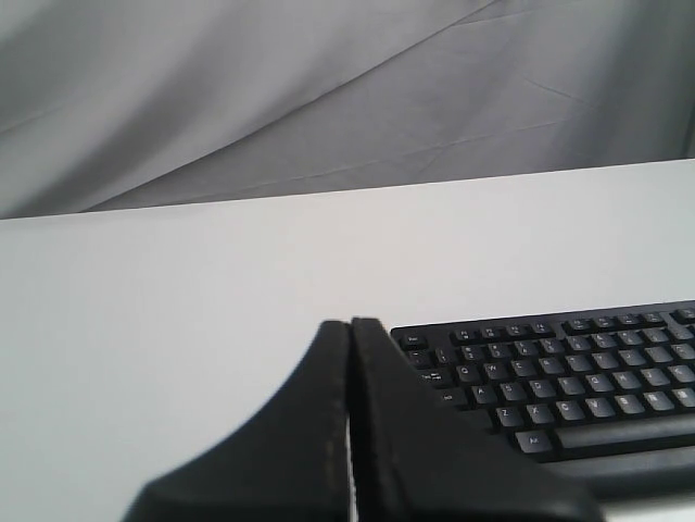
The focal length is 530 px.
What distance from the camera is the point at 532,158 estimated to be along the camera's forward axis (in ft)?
3.501

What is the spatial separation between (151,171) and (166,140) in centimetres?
6.5

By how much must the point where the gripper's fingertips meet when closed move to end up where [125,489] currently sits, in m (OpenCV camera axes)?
(-0.132, 0.117, 0.199)

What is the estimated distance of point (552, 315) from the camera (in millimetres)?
394

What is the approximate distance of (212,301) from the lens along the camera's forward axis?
0.474 meters

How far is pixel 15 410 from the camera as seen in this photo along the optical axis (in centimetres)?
37.4

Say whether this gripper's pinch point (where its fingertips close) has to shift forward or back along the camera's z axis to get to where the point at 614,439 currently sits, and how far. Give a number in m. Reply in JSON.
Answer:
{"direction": "forward", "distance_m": 0.190}

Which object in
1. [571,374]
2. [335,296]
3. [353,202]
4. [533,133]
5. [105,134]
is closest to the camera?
[571,374]

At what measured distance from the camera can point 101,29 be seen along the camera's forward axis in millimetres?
797

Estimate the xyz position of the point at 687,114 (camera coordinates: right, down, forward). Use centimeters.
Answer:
(64.4, -22.9, 101.5)

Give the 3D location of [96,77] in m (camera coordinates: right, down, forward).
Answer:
(-0.384, -0.245, 0.832)

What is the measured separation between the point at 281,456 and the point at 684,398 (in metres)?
0.352

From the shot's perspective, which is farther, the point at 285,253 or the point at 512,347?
the point at 285,253

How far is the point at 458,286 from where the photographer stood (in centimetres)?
47.4

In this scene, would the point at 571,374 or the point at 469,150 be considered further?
the point at 469,150

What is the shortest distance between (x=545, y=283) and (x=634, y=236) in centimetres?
13.3

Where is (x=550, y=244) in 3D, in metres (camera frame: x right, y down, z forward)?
(0.201, 0.007, 0.527)

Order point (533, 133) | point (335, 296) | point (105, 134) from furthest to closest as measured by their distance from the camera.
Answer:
point (533, 133)
point (105, 134)
point (335, 296)

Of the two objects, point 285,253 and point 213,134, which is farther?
point 213,134

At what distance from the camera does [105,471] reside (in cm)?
33.0

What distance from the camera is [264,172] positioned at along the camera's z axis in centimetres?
99.3

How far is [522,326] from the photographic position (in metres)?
0.382

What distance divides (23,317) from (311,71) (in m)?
0.604

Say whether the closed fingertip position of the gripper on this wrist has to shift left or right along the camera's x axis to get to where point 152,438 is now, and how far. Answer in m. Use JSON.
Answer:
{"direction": "left", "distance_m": 0.126}

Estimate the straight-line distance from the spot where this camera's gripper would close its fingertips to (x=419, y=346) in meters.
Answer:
0.258

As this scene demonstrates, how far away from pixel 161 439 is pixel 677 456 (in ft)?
1.015

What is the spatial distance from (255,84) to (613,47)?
0.637 metres
